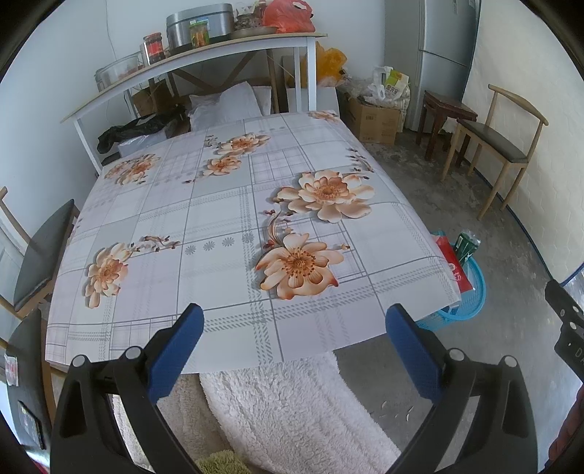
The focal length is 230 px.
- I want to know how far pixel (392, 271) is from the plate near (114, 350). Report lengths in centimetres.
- can't see any plate
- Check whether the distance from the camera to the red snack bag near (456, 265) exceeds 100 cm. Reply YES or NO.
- NO
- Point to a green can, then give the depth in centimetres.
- (467, 244), 48.1 cm
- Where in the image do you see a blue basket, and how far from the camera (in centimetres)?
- (471, 295), 47.8 cm
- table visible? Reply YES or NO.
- YES
